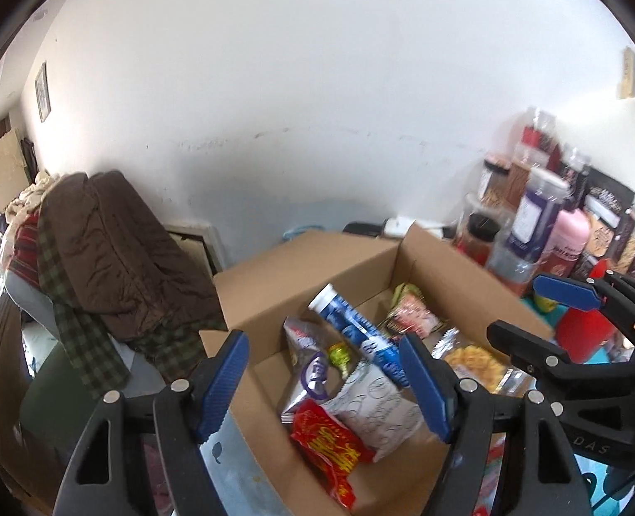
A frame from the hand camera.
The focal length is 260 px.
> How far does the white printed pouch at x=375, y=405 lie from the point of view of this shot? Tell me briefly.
About 8 inches.
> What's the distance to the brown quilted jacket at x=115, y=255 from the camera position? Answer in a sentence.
It's roughly 19 inches from the lens.
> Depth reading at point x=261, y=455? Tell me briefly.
Roughly 5 inches.
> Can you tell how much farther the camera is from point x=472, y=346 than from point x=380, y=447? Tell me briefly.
by 2 inches
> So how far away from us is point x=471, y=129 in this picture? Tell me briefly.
Around 14 inches.
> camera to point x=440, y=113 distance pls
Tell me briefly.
About 14 inches from the camera.
